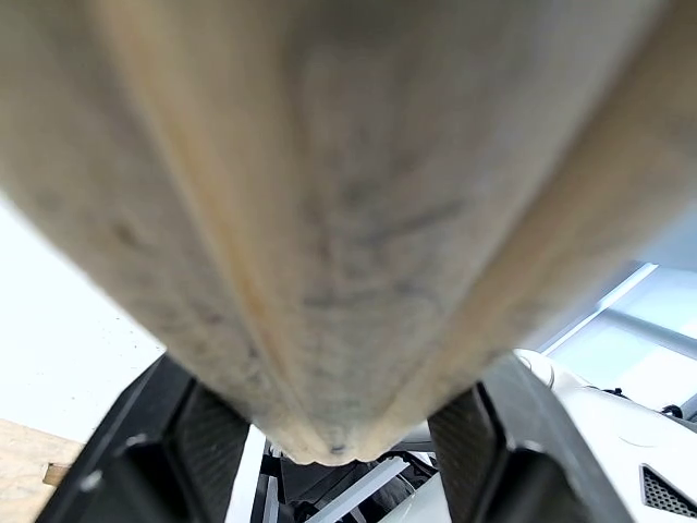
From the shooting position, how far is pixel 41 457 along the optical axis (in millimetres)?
215

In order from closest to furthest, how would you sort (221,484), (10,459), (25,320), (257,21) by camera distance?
(257,21) < (221,484) < (10,459) < (25,320)

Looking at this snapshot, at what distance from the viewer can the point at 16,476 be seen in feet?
0.645

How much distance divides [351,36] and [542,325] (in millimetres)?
47

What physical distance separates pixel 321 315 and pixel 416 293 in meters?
0.013

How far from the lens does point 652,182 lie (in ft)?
0.116

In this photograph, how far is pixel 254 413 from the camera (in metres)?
0.072

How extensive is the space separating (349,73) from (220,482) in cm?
7.5

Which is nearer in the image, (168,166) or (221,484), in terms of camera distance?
(168,166)

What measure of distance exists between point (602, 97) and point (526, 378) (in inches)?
1.92

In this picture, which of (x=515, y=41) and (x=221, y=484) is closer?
(x=515, y=41)

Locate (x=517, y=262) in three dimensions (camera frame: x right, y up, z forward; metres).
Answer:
(0.022, 0.002, 0.042)

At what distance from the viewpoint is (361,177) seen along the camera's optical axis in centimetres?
3.3

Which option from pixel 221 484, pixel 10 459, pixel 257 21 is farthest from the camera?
pixel 10 459

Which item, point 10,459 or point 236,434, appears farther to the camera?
point 10,459

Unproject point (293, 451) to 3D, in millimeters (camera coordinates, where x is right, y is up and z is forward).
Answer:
(-16, -49, 93)

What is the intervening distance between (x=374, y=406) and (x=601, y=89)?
5.9 cm

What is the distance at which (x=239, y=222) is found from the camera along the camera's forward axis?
3.6 centimetres

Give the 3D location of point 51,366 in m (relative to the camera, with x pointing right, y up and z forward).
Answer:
(-0.239, -0.071, 0.263)

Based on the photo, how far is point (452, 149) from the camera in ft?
0.105

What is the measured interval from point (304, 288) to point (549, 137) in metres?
0.031

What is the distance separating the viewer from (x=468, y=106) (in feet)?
0.099

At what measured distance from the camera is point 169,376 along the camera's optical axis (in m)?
0.062
